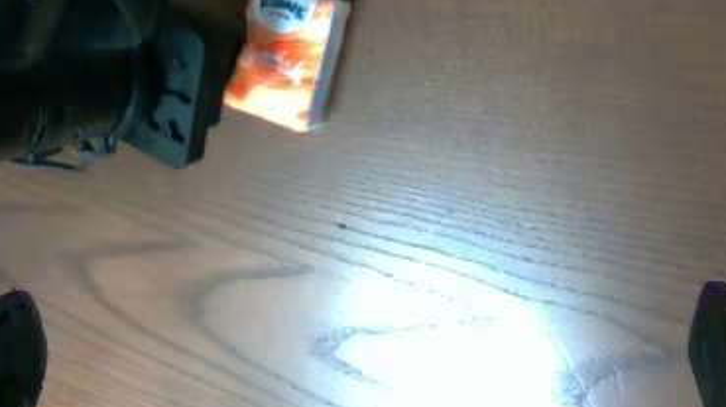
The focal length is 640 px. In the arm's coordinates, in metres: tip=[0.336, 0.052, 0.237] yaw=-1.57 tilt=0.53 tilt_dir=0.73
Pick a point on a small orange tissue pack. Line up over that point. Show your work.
Small orange tissue pack: pixel (280, 81)
Spot straight below the gripper: (536, 160)
Error right in the image ≈ -0.132 m
Error up in the image ≈ 0.039 m
Image right, in the arm's axes = (cos(yaw), sin(yaw)) = (cos(-1.57), sin(-1.57)) = (0.001, -1.000)
Image up, in the arm's axes = (-sin(yaw), cos(yaw)) = (1.000, 0.001)
Move = error right * image right + error up * image up = -0.132 * (0.001, -1.000) + 0.039 * (1.000, 0.001) = (0.039, 0.132) m
Goal = tip + move = (0.336, 0.052) + (0.039, 0.132) = (0.375, 0.184) m
Length of the move = sqrt(0.039^2 + 0.132^2) = 0.138 m
Lined up already (within 0.02 m)? 0.138 >= 0.02, so no
